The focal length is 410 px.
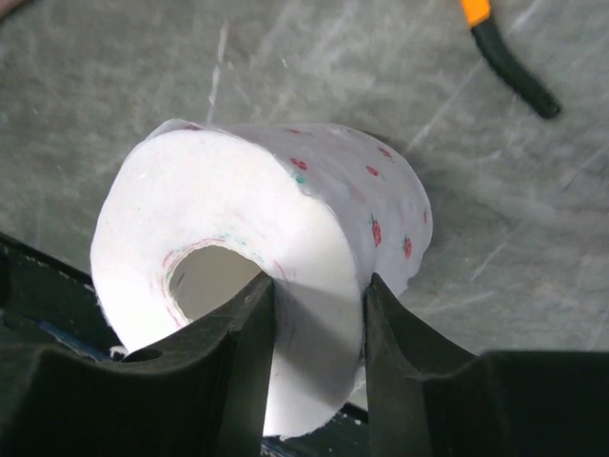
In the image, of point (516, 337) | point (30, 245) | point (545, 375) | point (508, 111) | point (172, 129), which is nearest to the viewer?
point (545, 375)

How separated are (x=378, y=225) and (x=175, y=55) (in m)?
0.198

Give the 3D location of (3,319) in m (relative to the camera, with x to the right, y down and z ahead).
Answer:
(-0.283, 0.086, 0.408)

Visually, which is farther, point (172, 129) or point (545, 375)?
point (172, 129)

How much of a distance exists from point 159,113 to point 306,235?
20.6cm

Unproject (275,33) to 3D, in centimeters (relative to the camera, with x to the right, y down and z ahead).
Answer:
(-1.7, -11.4, 24.3)

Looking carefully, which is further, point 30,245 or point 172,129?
point 30,245

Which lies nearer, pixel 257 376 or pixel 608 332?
pixel 257 376

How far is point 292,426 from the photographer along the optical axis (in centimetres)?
14.2

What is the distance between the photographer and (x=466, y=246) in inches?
9.17

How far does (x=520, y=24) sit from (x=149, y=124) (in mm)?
237

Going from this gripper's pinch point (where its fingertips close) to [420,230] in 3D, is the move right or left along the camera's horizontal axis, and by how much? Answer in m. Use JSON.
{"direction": "right", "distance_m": 0.052}

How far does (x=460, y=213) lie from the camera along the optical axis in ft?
0.754

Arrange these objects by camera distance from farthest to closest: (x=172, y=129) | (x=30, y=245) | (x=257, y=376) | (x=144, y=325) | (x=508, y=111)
(x=30, y=245) → (x=508, y=111) → (x=144, y=325) → (x=172, y=129) → (x=257, y=376)

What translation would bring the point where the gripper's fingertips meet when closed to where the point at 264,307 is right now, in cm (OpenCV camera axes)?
(-1.7, 0.4, -3.2)

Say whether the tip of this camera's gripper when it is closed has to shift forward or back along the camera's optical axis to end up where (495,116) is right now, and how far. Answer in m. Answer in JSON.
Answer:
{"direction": "forward", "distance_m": 0.060}

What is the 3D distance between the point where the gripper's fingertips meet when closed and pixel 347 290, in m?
0.026

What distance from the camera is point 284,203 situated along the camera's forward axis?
12.6cm

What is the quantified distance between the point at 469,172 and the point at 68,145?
29.1cm

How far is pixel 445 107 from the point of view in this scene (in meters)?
0.218

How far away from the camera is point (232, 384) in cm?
8.5

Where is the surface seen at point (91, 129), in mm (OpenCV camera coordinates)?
(-156, -73, 314)

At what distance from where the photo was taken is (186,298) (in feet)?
0.505

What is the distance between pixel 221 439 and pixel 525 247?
0.201 meters

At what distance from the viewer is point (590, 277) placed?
21.2 centimetres

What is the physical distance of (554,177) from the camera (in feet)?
0.677

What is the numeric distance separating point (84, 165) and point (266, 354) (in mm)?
271
